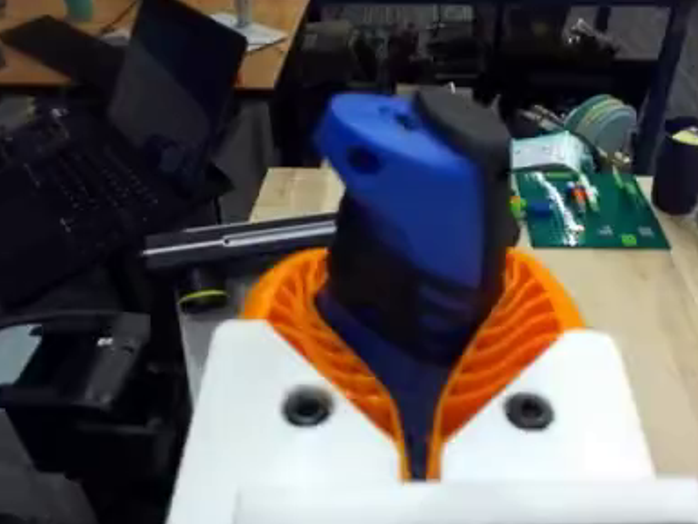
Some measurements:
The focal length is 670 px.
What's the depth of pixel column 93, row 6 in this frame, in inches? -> 67.8 in
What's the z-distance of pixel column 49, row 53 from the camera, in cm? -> 151.3 cm
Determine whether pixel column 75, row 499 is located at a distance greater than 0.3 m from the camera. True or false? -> True
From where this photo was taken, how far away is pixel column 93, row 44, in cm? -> 153.3 cm
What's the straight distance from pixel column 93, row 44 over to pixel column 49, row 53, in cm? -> 9.2 cm
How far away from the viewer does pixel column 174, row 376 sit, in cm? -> 35.9 cm
